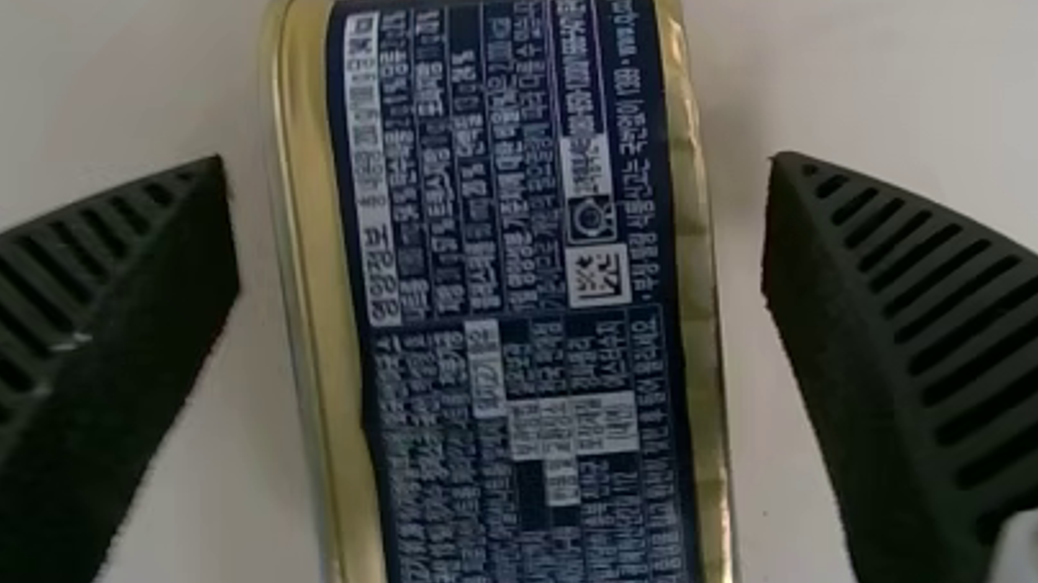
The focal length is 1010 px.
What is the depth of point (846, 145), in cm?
17.4
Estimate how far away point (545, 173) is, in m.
0.127
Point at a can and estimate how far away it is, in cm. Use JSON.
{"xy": [527, 360], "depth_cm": 13.0}
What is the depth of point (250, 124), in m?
0.180
